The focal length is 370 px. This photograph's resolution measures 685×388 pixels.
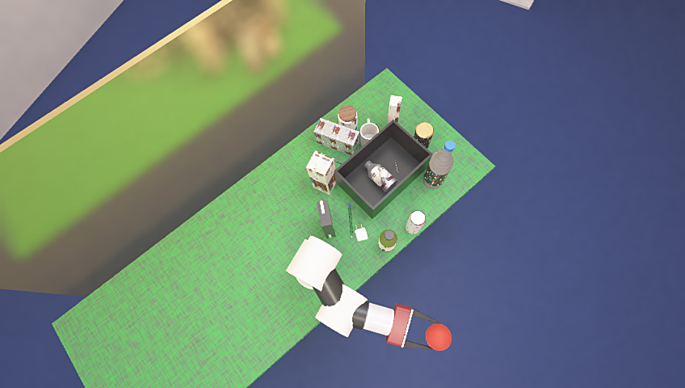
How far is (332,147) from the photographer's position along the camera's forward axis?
1471mm

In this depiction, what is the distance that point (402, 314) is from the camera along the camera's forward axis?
3.358 feet

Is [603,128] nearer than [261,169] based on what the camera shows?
No

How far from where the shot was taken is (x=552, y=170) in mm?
2183

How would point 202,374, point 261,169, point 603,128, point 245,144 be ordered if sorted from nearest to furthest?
point 202,374 → point 261,169 → point 245,144 → point 603,128

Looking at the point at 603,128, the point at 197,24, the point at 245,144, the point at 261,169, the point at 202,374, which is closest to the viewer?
the point at 197,24

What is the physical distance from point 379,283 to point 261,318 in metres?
0.889

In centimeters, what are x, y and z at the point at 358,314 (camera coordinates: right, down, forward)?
(4.3, 32.8, 100.9)

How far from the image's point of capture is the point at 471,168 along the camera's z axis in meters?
1.420

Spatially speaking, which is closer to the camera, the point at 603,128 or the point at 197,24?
the point at 197,24

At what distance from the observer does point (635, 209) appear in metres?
2.082

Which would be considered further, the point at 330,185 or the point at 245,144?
the point at 245,144

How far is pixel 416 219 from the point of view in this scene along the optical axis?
1.229 metres

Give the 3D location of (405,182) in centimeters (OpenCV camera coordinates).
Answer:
(22.8, -4.2, 132.4)

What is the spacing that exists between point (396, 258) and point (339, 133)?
94.4 centimetres

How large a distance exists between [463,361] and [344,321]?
3.890ft

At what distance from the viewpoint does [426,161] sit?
1323 mm

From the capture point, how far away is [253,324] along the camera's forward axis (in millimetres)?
1275

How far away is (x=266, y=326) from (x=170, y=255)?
45.3 centimetres

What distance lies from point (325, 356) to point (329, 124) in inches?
48.22

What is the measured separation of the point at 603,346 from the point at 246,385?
176.3 centimetres

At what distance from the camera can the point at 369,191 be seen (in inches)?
55.43

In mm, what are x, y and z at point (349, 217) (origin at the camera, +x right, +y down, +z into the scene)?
(26, 89, 1375)
